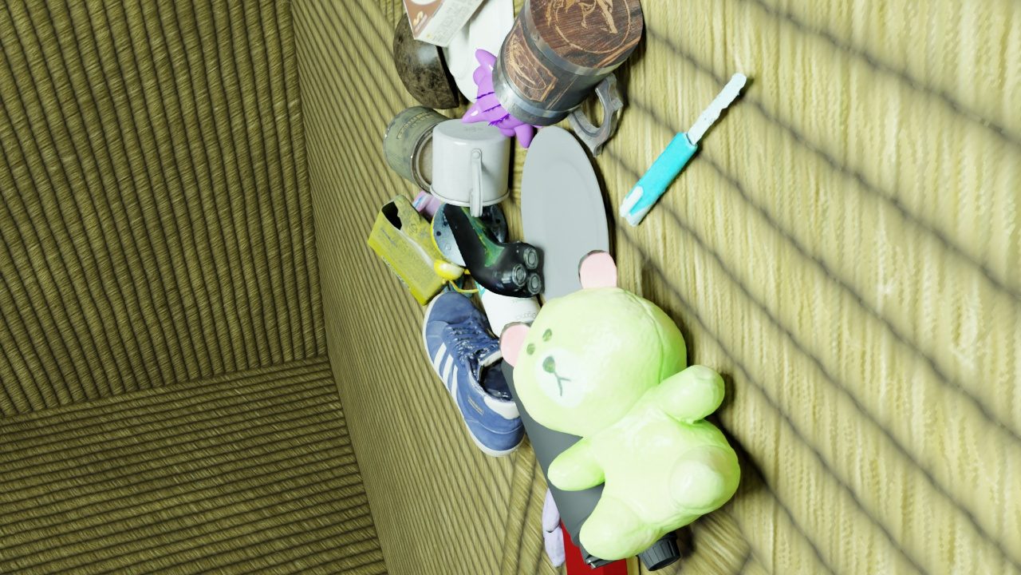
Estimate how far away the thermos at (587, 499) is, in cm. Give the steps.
Opposite edges: (503, 375), (680, 554)
Actual size across the line of sight ≈ 20.3 cm
Apparent size = √((680 − 503)² + (554 − 375)²) = 252 px
Focal length ≈ 730 px
Depth = focal length × actual size ÷ apparent size = 730 × 20.3 ÷ 252 = 58.8 cm
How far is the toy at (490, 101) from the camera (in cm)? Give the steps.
Opposite edges: (476, 50), (528, 147)
Actual size across the line of sight ≈ 10.2 cm
Apparent size = √((528 − 476)² + (147 − 50)²) = 110 px
Depth = focal length × actual size ÷ apparent size = 730 × 10.2 ÷ 110 = 67.7 cm
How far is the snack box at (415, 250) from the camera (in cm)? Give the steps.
Opposite edges: (380, 210), (445, 285)
Actual size across the line of sight ≈ 12.7 cm
Apparent size = √((445 − 380)² + (285 − 210)²) = 99 px
Depth = focal length × actual size ÷ apparent size = 730 × 12.7 ÷ 99 = 93.6 cm
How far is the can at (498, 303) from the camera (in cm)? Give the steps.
Opposite edges: (507, 243), (507, 326)
Actual size across the line of sight ≈ 8.7 cm
Apparent size = 326 − 243 = 83 px
Depth = focal length × actual size ÷ apparent size = 730 × 8.7 ÷ 83 = 76.5 cm
